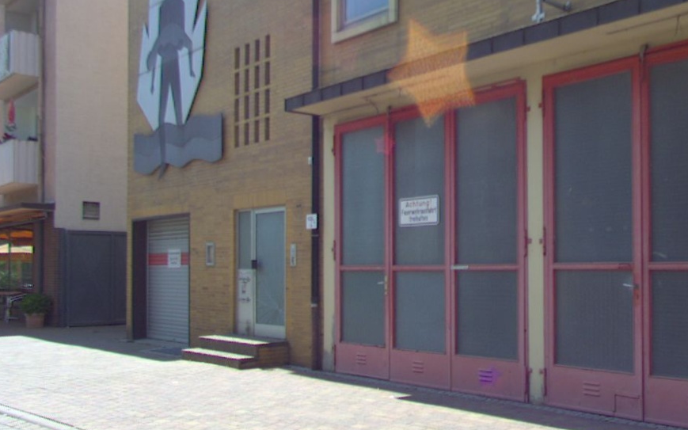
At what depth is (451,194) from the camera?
30.6ft

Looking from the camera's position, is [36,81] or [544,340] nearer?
[544,340]

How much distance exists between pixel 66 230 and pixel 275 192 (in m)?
10.8

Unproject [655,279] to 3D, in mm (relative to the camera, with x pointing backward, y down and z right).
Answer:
(-7096, 577, 2911)

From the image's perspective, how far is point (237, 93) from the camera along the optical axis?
1376 cm

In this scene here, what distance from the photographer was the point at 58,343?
17.5 meters

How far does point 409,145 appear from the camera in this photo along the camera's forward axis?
32.7ft

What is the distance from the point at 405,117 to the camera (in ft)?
33.1

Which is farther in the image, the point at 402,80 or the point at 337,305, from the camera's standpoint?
the point at 337,305

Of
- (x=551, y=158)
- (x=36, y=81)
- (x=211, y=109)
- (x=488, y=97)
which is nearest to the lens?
(x=551, y=158)

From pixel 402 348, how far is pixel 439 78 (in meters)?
3.29

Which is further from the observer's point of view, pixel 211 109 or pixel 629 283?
pixel 211 109

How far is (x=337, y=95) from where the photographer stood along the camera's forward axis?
33.5 feet

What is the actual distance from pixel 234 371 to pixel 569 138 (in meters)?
6.01

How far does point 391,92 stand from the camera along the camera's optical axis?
10.1 metres

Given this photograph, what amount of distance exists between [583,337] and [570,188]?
1490mm

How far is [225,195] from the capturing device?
13839 millimetres

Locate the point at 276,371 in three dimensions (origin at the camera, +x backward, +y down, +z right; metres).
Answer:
(-11.55, 2.22, -0.96)

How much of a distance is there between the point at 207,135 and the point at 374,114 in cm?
468

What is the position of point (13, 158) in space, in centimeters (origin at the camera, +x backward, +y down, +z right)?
(-2176, -140, -854)

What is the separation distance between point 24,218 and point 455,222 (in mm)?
16105

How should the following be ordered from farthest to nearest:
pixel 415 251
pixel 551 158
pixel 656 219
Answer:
pixel 415 251, pixel 551 158, pixel 656 219

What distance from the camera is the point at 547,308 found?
8091mm
